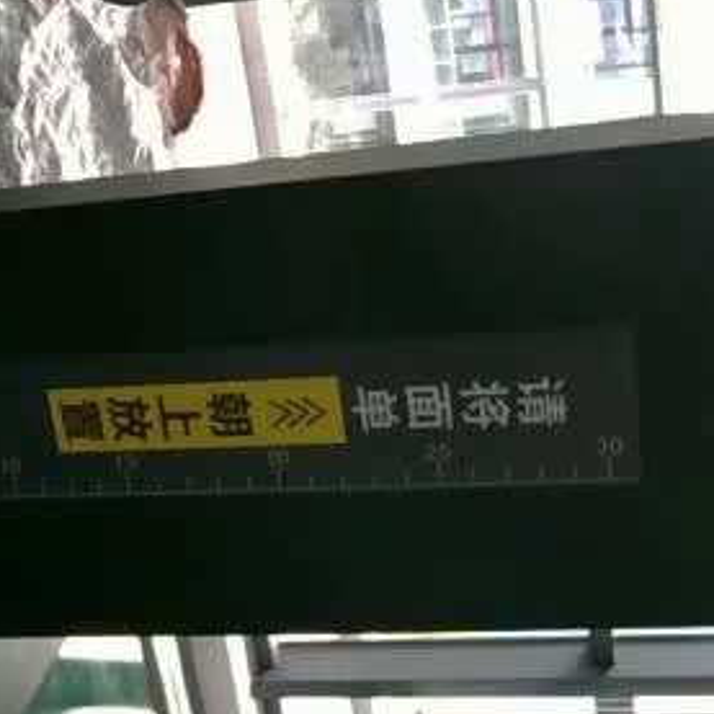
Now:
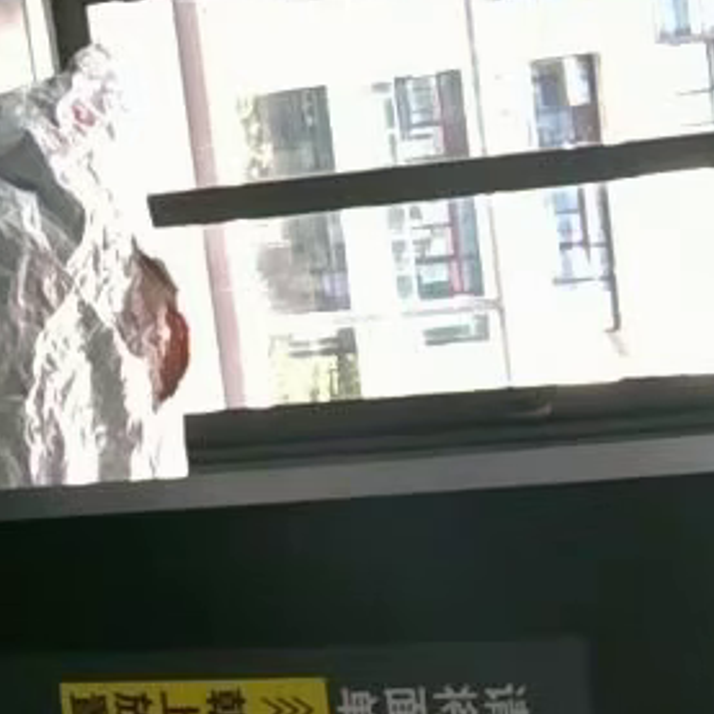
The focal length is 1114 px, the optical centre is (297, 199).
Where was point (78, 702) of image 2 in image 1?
[69, 409]
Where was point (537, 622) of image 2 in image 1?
[580, 308]
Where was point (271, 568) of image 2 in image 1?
[277, 258]
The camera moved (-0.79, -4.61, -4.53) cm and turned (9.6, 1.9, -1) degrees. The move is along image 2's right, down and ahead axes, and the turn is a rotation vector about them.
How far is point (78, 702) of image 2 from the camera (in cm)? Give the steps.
Match in image 1: (69, 409)
Lens distortion: small
Without the rotation = (69, 409) rotated by (-9.6, -1.9, 1) degrees = (13, 608)
Parallax in y = 608 − 702 = -94 px
Pixels from centre = 608 − 199 = 409 px
Depth = (focal length × move down − pixels from centre × move ahead) / parallax = (1114 × (-4.61) − 409 × (-4.53)) / (-94) = (-5135.54 − (-1852.77)) / (-94) = -3282.77 / (-94) = 34.9 cm
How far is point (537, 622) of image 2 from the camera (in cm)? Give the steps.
Match in image 1: (580, 308)
Lens distortion: small
Without the rotation = (580, 308) rotated by (-9.6, -1.9, 1) degrees = (546, 505)
Parallax in y = 505 − 622 = -117 px
Pixels from centre = 505 − 199 = 306 px
Depth = (focal length × move down − pixels from centre × move ahead) / parallax = (1114 × (-4.61) − 306 × (-4.53)) / (-117) = (-5135.54 − (-1386.18)) / (-117) = -3749.36 / (-117) = 32.0 cm
